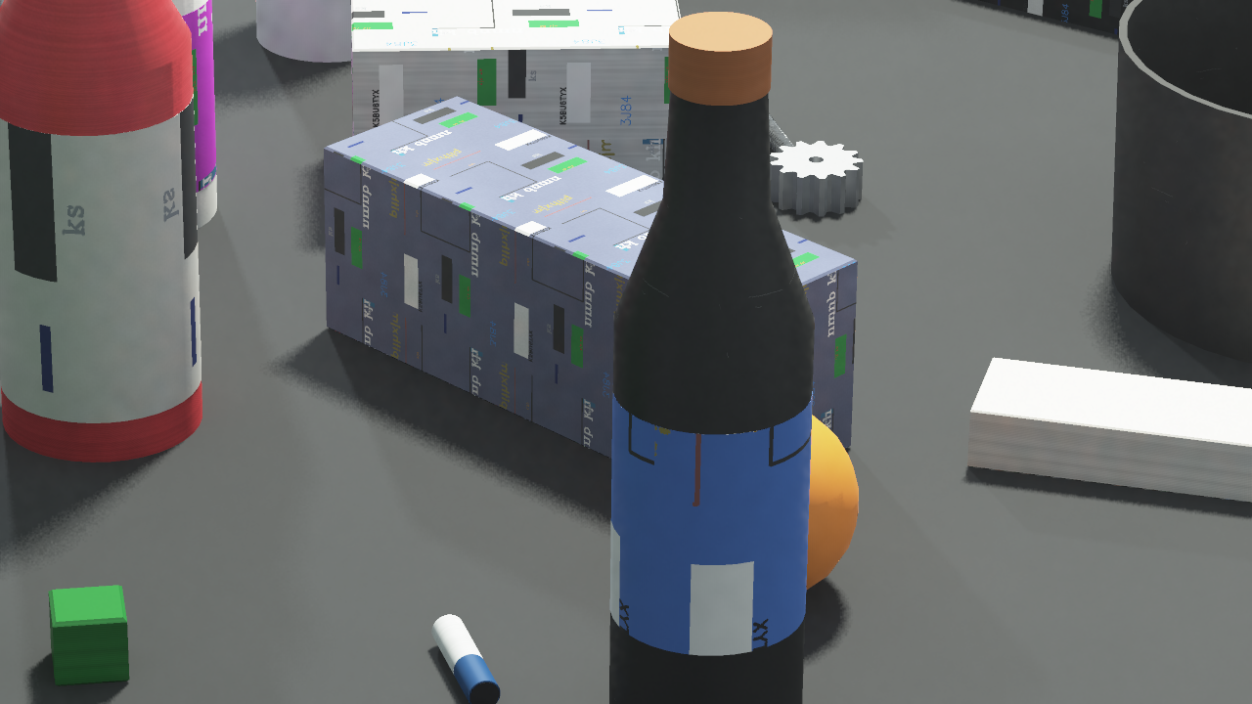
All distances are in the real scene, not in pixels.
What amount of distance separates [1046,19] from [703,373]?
637 mm

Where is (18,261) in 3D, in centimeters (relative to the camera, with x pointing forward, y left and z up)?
(163.5, 20.4, 3.0)

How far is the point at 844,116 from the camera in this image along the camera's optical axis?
1.93 meters

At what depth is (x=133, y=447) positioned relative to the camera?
166.0 centimetres

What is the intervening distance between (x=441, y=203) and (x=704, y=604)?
0.904 feet

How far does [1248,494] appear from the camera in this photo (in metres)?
1.64

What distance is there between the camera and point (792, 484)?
4.768 ft

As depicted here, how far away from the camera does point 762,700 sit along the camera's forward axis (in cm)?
147.8

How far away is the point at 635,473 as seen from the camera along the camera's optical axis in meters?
1.45

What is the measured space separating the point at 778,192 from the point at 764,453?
0.43 metres

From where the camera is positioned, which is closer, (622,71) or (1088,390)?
(1088,390)

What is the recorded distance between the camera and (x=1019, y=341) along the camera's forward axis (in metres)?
1.75

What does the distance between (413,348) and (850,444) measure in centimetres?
16.3

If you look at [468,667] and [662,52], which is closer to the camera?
[468,667]

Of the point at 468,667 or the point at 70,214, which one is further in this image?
the point at 70,214

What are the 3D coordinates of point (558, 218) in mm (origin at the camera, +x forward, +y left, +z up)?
(1670, 23, 46)

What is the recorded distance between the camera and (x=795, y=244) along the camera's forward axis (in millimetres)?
1653
